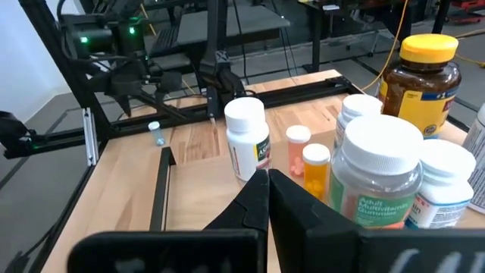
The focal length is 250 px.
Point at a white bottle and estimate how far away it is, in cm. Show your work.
Position in the image: (248, 129)
Edge pixels: (228, 141), (268, 135)
Size in the image = sqrt((268 - 228)^2 + (141 - 135)^2) = 40 px
Physical size ≈ 4.5 cm
Distance from the camera = focal length * physical size / size in the image = 250 * 4.5 / 40 = 28.1 cm
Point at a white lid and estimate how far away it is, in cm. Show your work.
Position in the image: (298, 133)
Edge pixels: (286, 134), (311, 134)
Size in the image = 311 - 286 = 25 px
Physical size ≈ 2.7 cm
Distance from the camera = focal length * physical size / size in the image = 250 * 2.7 / 25 = 27.0 cm
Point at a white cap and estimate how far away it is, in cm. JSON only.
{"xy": [383, 139], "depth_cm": 16.4}
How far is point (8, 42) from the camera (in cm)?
269.7
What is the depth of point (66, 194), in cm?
57.3
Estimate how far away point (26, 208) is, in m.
1.71
